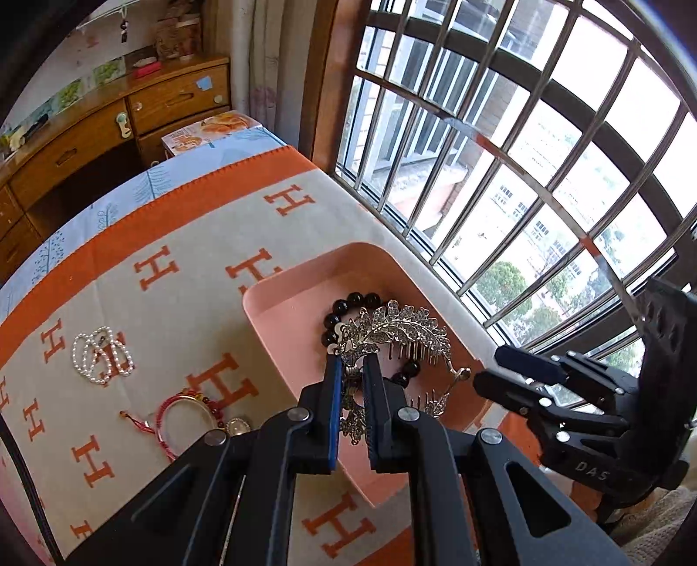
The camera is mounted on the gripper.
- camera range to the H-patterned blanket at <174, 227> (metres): 0.257
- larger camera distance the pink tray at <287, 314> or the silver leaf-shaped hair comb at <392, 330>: pink tray
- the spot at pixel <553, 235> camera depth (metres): 0.402
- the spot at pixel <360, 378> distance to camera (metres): 0.125
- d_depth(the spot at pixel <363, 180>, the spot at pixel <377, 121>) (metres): 0.198
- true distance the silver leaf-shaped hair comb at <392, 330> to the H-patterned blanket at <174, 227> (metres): 0.275
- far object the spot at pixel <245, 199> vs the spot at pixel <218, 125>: spot at pixel <218, 125>
